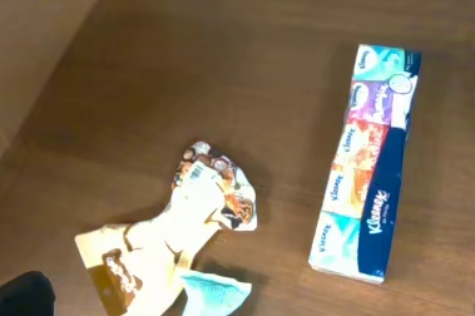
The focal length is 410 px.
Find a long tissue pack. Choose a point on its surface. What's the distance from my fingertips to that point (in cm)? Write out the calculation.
Where the fingertips would meet: at (278, 294), depth ~ 9.5 cm
Long tissue pack: at (351, 245), depth ~ 39.4 cm
Ahead = object depth - fingertip depth = 39.4 - 9.5 = 29.9 cm
Right of the fingertips ~ 6.8 cm
Down from the fingertips ~ 5.8 cm
Straight-line distance = sqrt(ahead**2 + right**2 + down**2) = sqrt(29.9**2 + 6.8**2 + 5.8**2) = 31.2 cm
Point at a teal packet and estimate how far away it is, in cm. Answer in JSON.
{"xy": [218, 294], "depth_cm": 43.0}
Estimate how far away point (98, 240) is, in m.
0.478
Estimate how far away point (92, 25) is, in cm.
70.2
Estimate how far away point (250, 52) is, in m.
0.601
